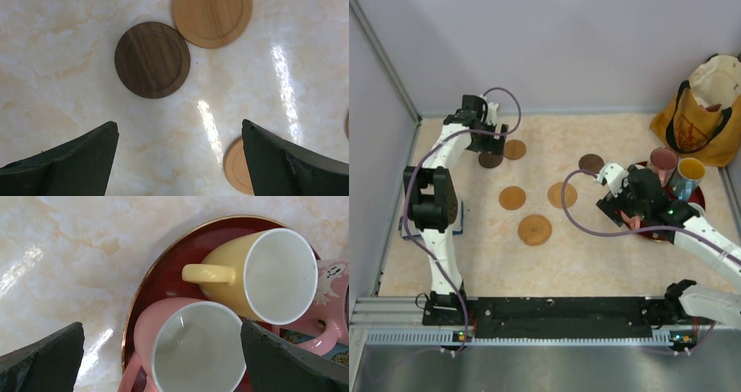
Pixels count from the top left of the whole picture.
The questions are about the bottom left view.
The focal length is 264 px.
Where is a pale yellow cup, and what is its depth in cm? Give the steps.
Position in the image: (270, 273)
Opposite edges: (205, 295), (316, 267)
Size in pixels = √((316 - 205)² + (295 - 267)²) = 114 px
True size ≈ 10.6 cm
Depth = focal length · true size / size in pixels = 264 · 10.6 / 114 = 24.5 cm
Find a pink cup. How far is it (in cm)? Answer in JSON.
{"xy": [190, 354], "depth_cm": 26.7}
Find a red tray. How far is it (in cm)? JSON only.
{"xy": [149, 284], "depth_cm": 26.9}
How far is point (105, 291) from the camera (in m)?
0.272
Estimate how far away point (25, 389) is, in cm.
8.6
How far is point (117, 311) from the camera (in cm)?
27.8
